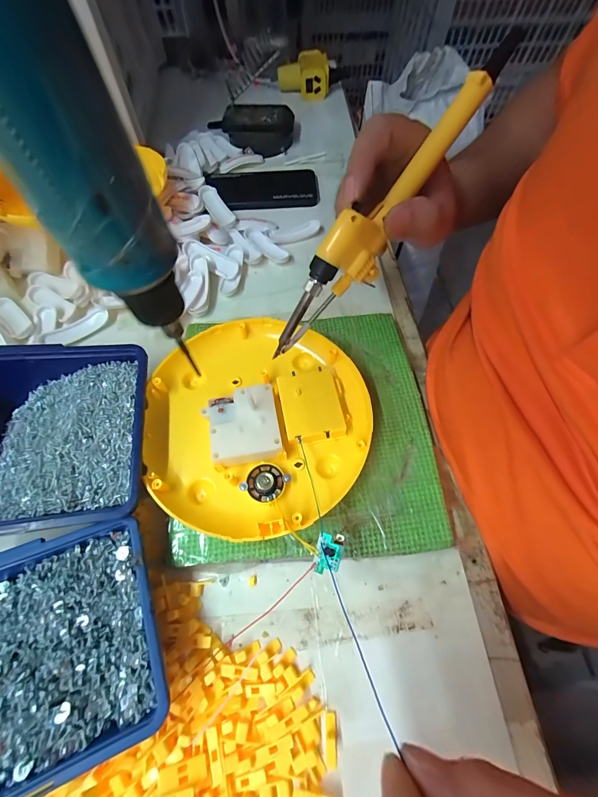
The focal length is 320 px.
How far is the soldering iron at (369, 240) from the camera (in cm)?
21.6
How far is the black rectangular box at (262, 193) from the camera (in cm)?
45.3
